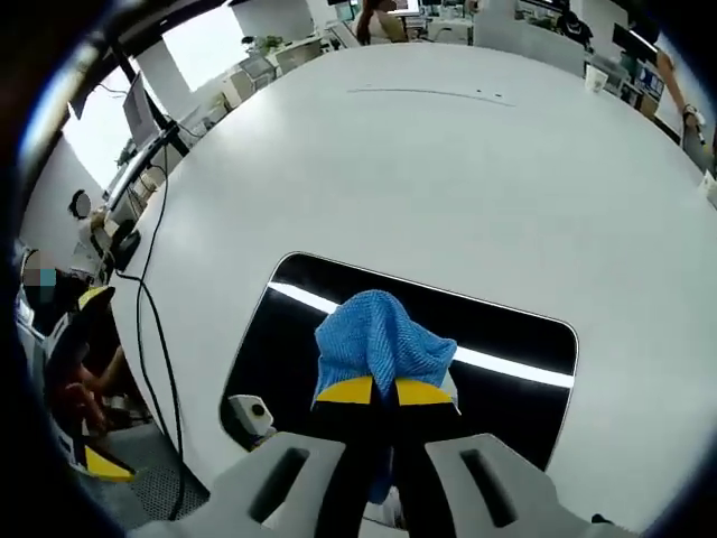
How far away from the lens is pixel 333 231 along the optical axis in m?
0.188

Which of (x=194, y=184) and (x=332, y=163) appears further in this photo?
(x=194, y=184)

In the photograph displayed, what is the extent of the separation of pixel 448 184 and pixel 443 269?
8.5cm

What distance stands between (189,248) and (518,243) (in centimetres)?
34.2

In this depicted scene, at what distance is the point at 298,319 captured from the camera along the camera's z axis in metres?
0.157

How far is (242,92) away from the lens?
2.660m

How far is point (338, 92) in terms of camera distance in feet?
1.118

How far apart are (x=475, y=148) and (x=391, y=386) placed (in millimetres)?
237

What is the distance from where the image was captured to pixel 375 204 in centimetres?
19.3

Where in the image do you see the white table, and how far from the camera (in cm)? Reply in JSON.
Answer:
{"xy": [449, 156], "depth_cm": 20.7}

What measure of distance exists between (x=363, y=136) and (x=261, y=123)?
24.9cm

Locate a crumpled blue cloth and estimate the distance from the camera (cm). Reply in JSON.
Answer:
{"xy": [375, 336], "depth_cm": 10.8}

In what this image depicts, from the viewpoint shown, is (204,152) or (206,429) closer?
(206,429)

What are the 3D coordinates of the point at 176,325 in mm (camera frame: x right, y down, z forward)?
(-206, 55, 181)

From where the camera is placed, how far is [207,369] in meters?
0.155

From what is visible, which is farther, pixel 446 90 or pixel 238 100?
pixel 238 100

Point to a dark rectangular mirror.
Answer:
[510,336]

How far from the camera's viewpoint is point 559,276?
0.135 meters

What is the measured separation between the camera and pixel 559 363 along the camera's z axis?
108 millimetres

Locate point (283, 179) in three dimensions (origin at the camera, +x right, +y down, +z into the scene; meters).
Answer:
(-0.097, -0.104, 0.236)
